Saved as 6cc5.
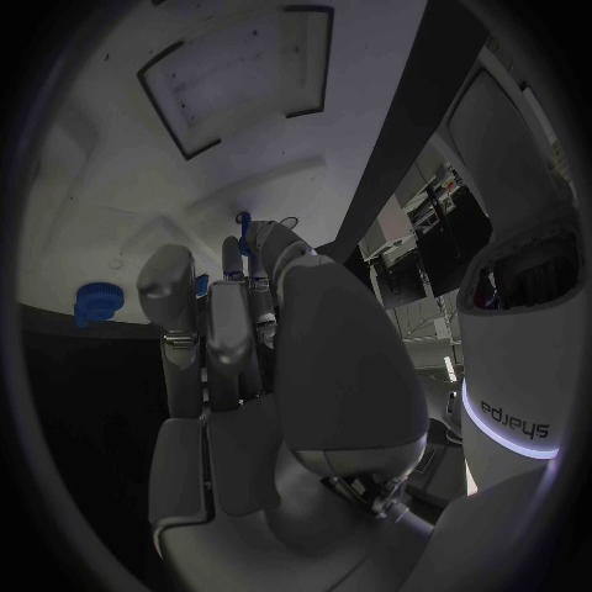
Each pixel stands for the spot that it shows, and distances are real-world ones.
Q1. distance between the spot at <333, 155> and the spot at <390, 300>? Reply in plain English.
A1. They're about 1.537 m apart.

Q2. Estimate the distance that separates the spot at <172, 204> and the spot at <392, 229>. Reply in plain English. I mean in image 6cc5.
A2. roughly 1.427 m

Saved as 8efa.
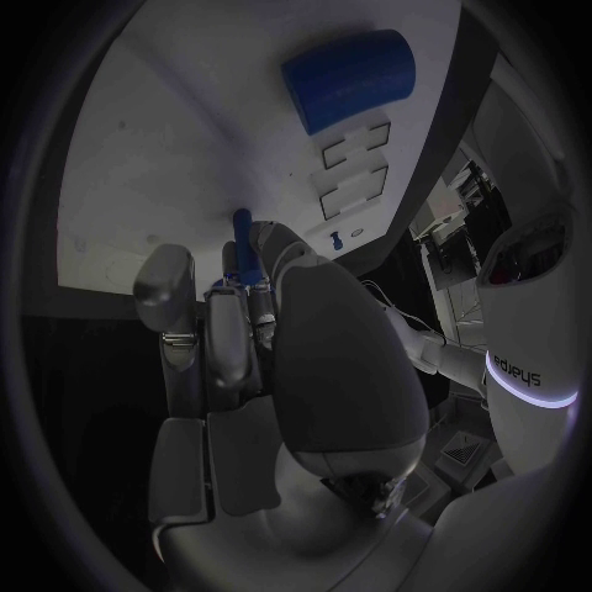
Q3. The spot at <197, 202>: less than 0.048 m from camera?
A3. no

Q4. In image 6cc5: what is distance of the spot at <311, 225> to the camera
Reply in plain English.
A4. The depth is 0.189 m.

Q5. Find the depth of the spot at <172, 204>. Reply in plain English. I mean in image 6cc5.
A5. It's roughly 0.090 m from the lens.

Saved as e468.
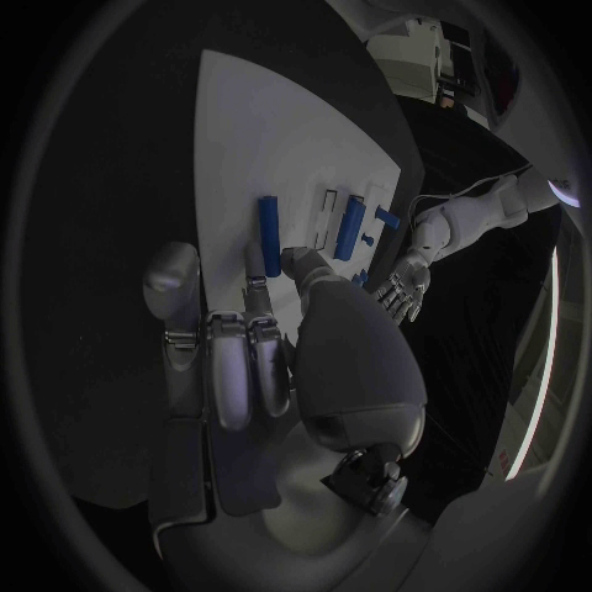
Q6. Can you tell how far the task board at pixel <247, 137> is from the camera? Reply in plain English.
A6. It's 0.090 m away.

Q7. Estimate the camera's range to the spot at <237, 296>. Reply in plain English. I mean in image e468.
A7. Roughly 0.151 m from the viewpoint.

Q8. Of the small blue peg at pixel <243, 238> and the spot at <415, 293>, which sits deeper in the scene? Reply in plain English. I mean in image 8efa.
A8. The spot at <415, 293>, by depth.

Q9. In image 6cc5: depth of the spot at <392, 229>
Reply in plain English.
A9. Around 1.143 m.

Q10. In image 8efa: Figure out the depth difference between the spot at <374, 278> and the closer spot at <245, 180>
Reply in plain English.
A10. By about 1.047 m.

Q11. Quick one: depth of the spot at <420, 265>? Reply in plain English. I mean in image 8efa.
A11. Estimated at 0.981 m.

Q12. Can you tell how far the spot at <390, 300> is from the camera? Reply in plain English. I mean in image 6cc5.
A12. It's roughly 1.368 m from the lens.

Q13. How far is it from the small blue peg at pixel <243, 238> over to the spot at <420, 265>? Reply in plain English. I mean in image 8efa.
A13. Somewhere around 1.299 m.

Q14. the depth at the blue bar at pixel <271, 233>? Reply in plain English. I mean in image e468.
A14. It's roughly 0.125 m from the lens.

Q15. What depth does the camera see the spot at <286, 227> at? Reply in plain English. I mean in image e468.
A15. Its depth is about 0.154 m.

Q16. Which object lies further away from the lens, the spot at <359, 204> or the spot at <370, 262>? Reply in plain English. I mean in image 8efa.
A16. The spot at <370, 262>.

